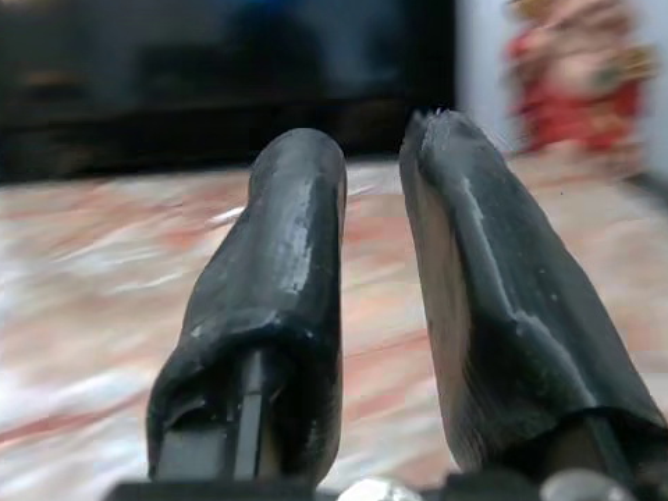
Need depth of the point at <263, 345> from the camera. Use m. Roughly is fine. 0.07 m, roughly.
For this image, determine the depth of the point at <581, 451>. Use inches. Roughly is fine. Looks like 3 in.
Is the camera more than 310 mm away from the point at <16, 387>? Yes
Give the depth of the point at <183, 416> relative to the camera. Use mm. Maybe 77 mm.
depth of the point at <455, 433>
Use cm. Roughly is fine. It's about 9 cm away.
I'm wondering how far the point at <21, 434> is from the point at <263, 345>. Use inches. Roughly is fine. 15 in
